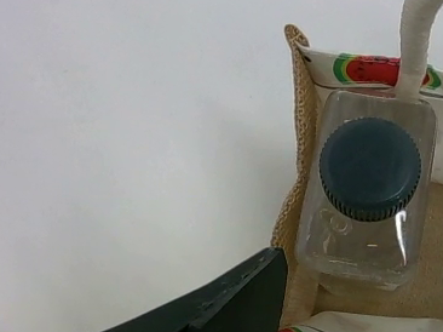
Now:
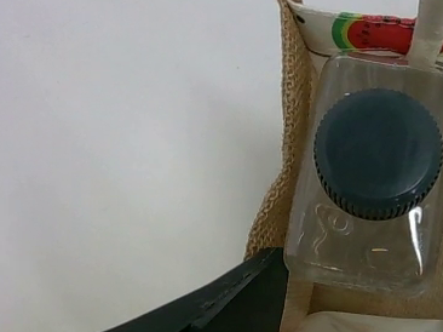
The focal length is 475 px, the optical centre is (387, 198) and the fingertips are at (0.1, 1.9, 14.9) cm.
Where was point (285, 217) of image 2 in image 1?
[297, 219]
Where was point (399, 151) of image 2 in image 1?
[386, 166]
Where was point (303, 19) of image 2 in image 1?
[309, 59]
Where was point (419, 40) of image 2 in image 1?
[404, 75]
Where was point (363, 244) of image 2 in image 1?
[360, 241]
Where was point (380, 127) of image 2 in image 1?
[371, 147]
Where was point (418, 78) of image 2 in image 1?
[403, 108]
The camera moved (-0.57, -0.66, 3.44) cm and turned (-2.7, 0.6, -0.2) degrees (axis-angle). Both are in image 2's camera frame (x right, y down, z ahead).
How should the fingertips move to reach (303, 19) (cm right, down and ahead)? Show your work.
Same point in image 1: (309, 59)
Lens distortion: small
With the camera's turn undone = (309, 59) rotated by (2.7, -0.6, 0.2) degrees = (303, 34)
Parallax in y = 34 - 19 = 15 px
Pixels from centre = 34 - 198 = -164 px
Depth = (focal length * move down - pixels from centre * move ahead) / parallax = (475 * (-0.66) - (-164) * 3.44) / 15 = (-313.5 - (-564.16)) / 15 = 250.66 / 15 = 16.7 cm
Right of the camera = (x - centre x) * depth / focal length = (303 - 387) * 16.7 / 475 = -3.0 cm
Down from the camera = (y - centre y) * depth / focal length = (19 - 198) * 16.7 / 475 = -6.3 cm
From the fingertips = (right, down, depth) - fingertips = (-3.0, -6.3, 16.7) - (0.1, 1.9, 14.9) = (-3.1, -8.2, 1.8) cm
Between the fingers? no
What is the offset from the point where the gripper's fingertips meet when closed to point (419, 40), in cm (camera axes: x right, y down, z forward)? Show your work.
Same point in image 1: (404, 75)
Lens distortion: small
With the camera's turn undone = (404, 75) rotated by (2.7, -0.6, 0.2) degrees = (400, 51)
Parallax in x = 400 - 419 = -19 px
Pixels from centre = 400 - 387 = 13 px
Depth = (focal length * move right - pixels from centre * move ahead) / parallax = (475 * (-0.57) - 13 * 3.44) / (-19) = (-270.75 - 44.72) / (-19) = -315.47 / (-19) = 16.6 cm
Right of the camera = (x - centre x) * depth / focal length = (419 - 387) * 16.6 / 475 = 1.1 cm
Down from the camera = (y - centre y) * depth / focal length = (40 - 198) * 16.6 / 475 = -5.5 cm
From the fingertips = (right, down, depth) - fingertips = (1.1, -5.5, 16.6) - (0.1, 1.9, 14.9) = (1.0, -7.4, 1.7) cm
Between the fingers? no
